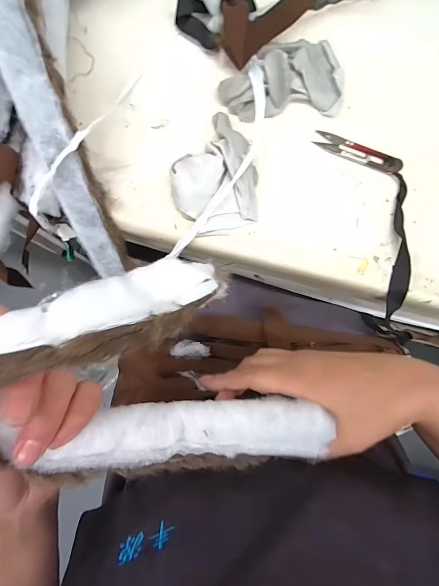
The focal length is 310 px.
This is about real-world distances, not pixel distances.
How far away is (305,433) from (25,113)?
0.325 metres

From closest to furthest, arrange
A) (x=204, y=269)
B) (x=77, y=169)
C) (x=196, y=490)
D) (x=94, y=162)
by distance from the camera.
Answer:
(x=204, y=269) → (x=196, y=490) → (x=77, y=169) → (x=94, y=162)

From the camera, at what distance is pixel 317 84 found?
333 mm

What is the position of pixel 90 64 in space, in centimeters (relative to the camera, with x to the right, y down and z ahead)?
(-13.8, -24.4, 32.9)

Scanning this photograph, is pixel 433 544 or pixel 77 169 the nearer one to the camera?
pixel 433 544

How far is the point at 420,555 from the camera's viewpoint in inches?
6.82

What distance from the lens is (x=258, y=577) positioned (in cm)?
15.8

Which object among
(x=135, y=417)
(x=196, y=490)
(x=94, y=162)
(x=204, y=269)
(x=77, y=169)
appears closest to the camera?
(x=204, y=269)

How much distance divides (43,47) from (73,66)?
0.323ft

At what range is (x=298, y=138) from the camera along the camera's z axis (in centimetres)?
33.9

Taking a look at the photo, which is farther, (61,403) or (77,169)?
(77,169)

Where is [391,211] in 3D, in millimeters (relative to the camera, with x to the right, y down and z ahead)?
(188, -89, 336)

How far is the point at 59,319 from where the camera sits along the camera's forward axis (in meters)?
0.138

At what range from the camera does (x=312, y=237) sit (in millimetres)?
326

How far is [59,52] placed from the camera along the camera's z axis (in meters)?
0.280

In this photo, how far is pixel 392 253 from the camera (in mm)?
330

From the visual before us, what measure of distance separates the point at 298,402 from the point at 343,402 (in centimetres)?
3.0

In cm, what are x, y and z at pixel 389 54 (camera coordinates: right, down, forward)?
(24.2, -33.9, 43.7)

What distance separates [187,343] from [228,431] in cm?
17.1

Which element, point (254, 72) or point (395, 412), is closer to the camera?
point (395, 412)

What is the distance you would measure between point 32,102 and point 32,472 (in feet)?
0.868

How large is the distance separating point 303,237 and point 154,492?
268 millimetres

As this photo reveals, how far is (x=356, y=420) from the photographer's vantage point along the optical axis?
205 mm
